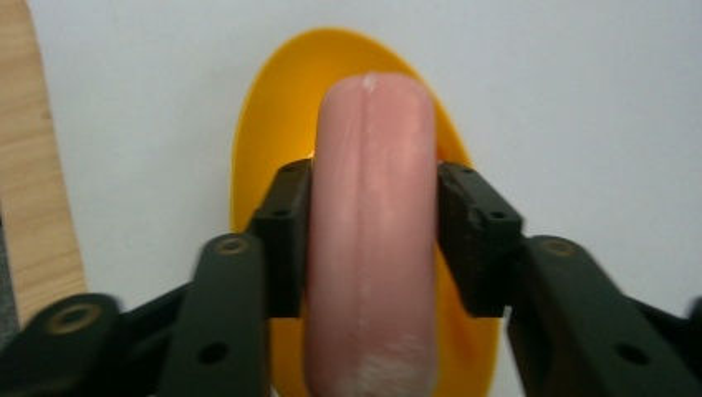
How far back from the spot at [370, 55] is the spot at [497, 146] along the optical axis, in centimeters? A rough figure will do. Reply in plain English. Answer: It's 5cm deeper.
Does the spot at [505, 277] appear closer to the camera than the spot at [211, 71] in this picture? Answer: Yes.
How much distance separates the camera from the yellow dish near [265, 141], in centimeters? A rough figure will do. Reply in plain English. Answer: The camera is 11cm from the yellow dish near [265, 141].
Tell me the distance from the camera to the spot at [139, 126]. Report lengths in centimeters. A rough figure will do. Reply in plain English. Answer: Roughly 16cm.
what is distance of the spot at [154, 45] to the camera
Report lengths in centimeters. A rough figure will do. Reply in plain English. Answer: Maybe 17cm.
Distance of the yellow dish near [265, 141] relative to the spot at [154, 45], in centimeters? A rough figure will do. Reply in plain English. Answer: About 10cm.
